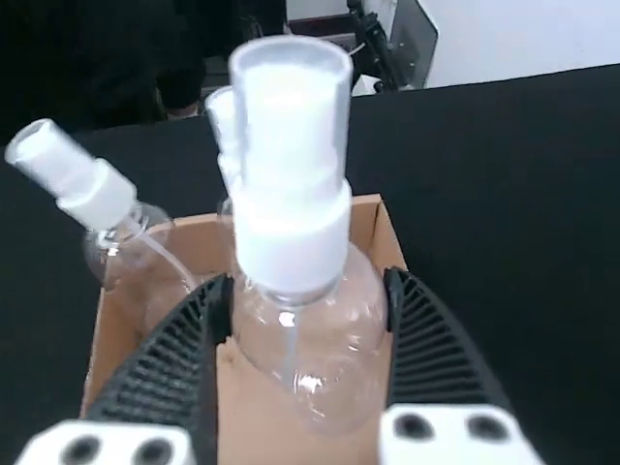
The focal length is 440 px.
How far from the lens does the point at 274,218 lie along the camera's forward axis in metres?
0.09

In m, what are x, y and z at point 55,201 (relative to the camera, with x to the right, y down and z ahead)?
(-0.184, -0.019, 0.327)

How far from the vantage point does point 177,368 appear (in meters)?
0.10

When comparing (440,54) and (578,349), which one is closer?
(578,349)

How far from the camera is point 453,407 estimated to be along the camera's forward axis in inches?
3.28

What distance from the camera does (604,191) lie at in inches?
12.33

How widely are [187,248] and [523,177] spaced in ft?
0.81

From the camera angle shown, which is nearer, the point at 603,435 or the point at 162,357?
the point at 162,357

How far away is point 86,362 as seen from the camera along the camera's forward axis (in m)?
0.25

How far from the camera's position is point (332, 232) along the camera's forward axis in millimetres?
98

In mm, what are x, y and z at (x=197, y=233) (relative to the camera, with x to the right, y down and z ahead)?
(-62, 3, 255)

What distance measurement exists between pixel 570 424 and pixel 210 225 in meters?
0.22

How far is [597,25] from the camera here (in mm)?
584

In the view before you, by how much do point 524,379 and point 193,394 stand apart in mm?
214

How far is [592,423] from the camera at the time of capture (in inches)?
8.92

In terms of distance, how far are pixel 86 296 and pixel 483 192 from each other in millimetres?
280

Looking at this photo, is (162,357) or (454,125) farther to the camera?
(454,125)

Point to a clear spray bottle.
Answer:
[301, 363]
